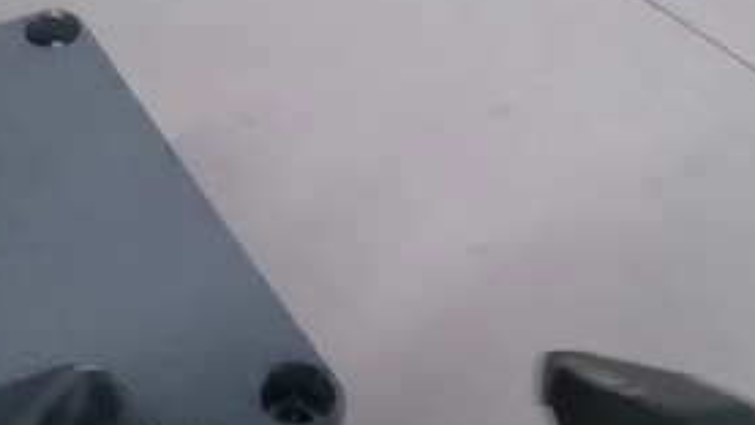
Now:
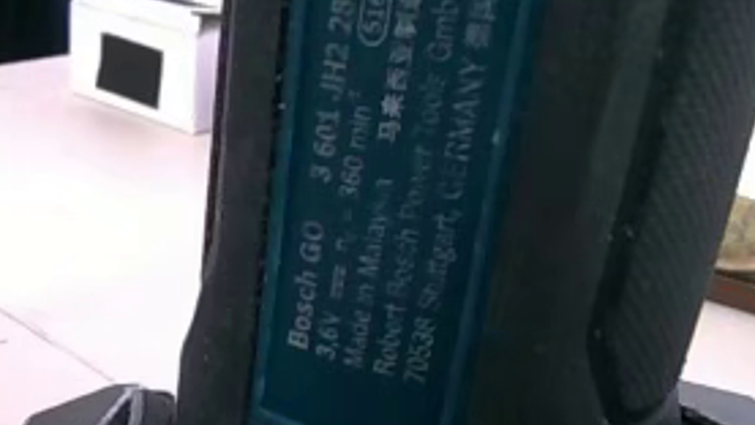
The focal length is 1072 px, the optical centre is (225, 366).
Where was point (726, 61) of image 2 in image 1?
out of view
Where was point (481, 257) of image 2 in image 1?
out of view
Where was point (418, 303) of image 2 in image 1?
out of view
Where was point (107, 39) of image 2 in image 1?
out of view
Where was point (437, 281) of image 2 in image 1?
out of view
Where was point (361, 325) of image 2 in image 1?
out of view
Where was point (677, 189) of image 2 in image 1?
out of view
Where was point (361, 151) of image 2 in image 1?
out of view
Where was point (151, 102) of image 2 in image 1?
out of view
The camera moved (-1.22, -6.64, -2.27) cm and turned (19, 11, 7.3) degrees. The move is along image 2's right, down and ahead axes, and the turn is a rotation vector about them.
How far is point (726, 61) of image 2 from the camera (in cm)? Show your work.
In image 1: out of view, so can't triangulate
Depth by eye ≈ 6.1 cm
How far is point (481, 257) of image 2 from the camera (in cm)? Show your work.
In image 1: out of view, so can't triangulate
Depth by eye ≈ 6.2 cm
